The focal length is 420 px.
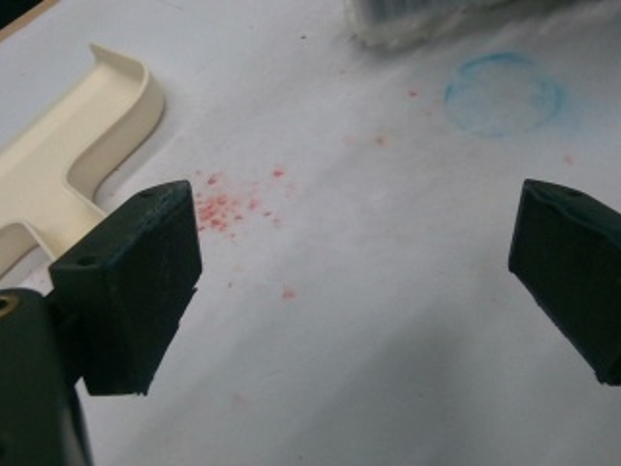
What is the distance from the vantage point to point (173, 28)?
0.29m

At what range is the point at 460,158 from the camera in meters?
0.16

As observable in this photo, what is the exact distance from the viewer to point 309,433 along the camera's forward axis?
0.12 metres

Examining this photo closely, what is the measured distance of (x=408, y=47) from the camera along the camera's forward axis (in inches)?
7.96

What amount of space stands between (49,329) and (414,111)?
6.16 inches

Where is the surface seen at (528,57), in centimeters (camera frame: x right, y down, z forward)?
(9.4, -7.6, 17.5)

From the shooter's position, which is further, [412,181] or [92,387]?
[412,181]

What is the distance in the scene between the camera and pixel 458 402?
4.56 inches

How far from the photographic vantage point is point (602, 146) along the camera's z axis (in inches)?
5.62

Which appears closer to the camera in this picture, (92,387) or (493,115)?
(92,387)

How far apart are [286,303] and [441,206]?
0.07 metres

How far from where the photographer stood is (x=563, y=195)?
0.08 m

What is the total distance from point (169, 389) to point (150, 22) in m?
0.27

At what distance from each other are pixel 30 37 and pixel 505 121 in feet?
1.25

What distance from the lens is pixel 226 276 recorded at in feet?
0.54

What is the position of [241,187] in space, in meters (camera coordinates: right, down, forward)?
(-0.030, -0.020, 0.187)
